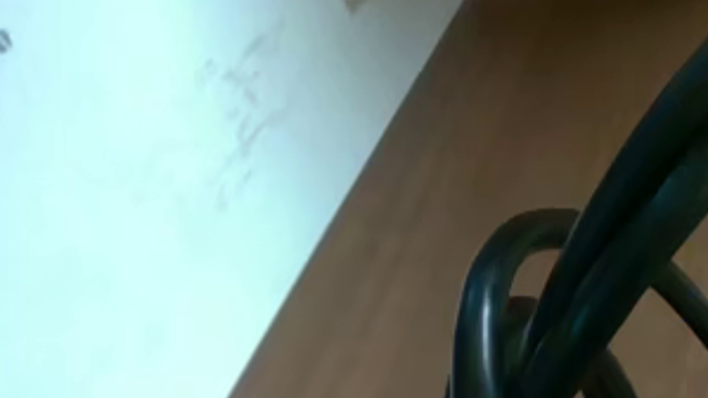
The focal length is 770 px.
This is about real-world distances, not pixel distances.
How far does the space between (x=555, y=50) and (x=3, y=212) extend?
1.882ft

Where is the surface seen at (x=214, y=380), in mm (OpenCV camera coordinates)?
(-116, 156, 697)

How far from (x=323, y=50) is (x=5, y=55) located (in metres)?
0.33

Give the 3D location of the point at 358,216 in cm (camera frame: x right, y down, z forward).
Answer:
(0.9, 1.8, 81.0)

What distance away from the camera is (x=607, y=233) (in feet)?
0.25

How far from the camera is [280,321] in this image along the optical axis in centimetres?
75.0

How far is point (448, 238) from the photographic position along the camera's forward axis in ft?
2.34

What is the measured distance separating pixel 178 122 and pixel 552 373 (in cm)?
63.2

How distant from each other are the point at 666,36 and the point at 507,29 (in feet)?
0.75

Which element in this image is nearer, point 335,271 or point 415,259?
point 415,259

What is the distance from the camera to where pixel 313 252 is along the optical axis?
0.80m

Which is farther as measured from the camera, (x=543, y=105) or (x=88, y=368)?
(x=543, y=105)

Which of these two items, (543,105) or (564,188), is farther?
(543,105)

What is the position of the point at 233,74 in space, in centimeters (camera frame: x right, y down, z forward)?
(-10.5, -11.4, 73.4)

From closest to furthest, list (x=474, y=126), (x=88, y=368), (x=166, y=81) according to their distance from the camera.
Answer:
(x=88, y=368), (x=166, y=81), (x=474, y=126)

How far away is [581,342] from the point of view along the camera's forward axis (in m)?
0.08

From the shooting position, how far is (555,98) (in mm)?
791

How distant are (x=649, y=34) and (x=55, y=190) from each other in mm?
587

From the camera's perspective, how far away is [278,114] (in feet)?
2.54

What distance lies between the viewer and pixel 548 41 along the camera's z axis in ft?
2.90

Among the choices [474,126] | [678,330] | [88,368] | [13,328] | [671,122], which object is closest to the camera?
[671,122]

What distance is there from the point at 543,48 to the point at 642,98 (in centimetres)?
18.5

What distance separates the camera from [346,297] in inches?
28.65
